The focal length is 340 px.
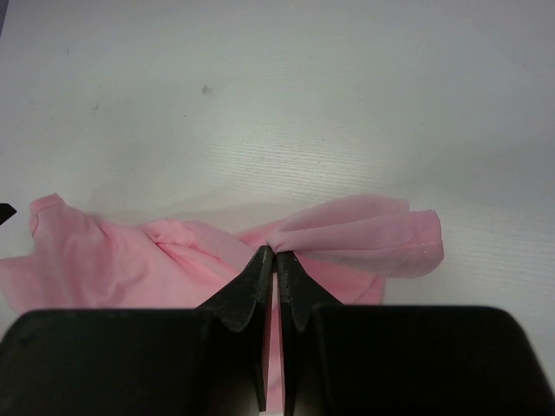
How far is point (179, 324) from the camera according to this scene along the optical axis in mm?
33

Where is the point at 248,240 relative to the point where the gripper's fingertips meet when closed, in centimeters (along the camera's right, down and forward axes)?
(-2.9, 1.7, 22.8)

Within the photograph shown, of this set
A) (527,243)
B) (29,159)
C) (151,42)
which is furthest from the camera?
(29,159)

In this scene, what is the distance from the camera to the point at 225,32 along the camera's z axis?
17.49 inches

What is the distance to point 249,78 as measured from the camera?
42.0 centimetres

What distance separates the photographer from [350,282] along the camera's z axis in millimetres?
307

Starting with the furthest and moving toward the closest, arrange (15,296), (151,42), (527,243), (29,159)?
1. (29,159)
2. (151,42)
3. (15,296)
4. (527,243)

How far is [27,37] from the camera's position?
0.60m

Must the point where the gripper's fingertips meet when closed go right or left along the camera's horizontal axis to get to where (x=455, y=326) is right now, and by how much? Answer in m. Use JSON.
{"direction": "right", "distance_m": 0.017}

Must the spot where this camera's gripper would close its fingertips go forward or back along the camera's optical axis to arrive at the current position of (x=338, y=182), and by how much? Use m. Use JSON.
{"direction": "forward", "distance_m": 0.212}

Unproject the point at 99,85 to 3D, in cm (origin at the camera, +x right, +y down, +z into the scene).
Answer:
(-26.7, -18.5, 51.6)

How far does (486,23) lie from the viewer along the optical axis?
0.33 m

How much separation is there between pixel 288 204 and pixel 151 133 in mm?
225

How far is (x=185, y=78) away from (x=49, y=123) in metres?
0.26

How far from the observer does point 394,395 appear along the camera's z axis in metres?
0.03

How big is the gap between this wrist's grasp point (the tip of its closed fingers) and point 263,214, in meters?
0.24

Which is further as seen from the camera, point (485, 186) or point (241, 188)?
point (241, 188)

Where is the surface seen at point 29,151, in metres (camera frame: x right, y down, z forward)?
(-0.402, -0.091, 0.554)

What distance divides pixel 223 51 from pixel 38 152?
349 mm

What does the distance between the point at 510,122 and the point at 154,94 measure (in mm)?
424

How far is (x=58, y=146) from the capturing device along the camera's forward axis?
0.53 metres

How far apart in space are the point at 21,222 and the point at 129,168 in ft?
0.74

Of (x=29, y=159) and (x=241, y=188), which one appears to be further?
(x=29, y=159)

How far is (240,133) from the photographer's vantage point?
0.41 m

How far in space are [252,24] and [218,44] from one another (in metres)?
0.05

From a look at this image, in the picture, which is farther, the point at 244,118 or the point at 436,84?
the point at 244,118

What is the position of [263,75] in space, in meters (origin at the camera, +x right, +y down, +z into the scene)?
(-0.014, -0.159, 0.414)
